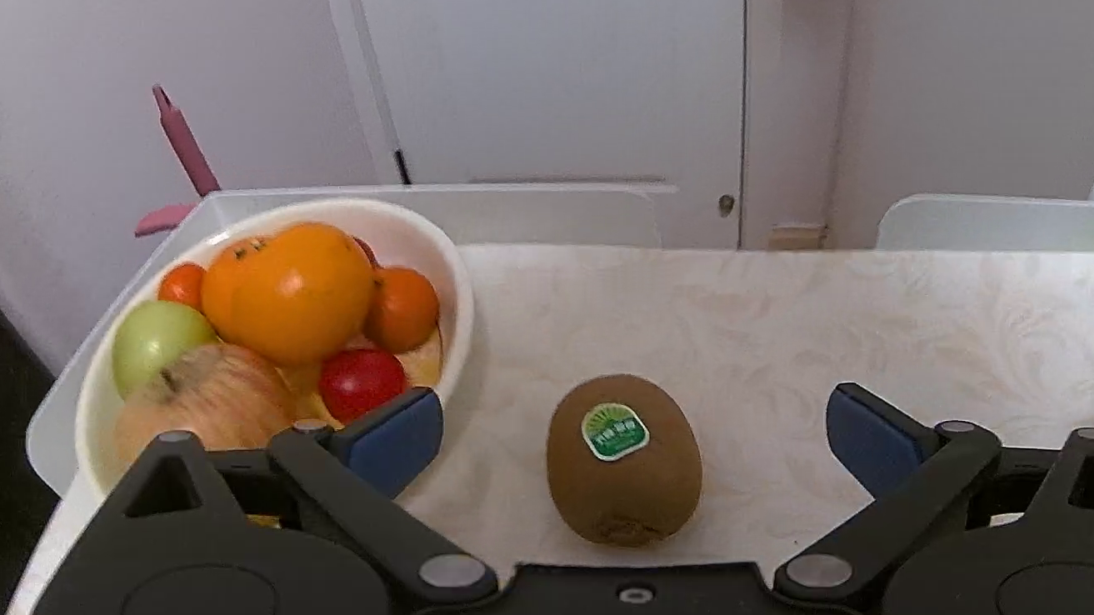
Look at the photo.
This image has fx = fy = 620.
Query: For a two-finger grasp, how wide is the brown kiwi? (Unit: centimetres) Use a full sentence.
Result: The width of the brown kiwi is 4.9 centimeters.
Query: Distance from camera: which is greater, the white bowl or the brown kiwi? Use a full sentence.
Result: Of the white bowl and the brown kiwi, the one farther from the camera is the white bowl.
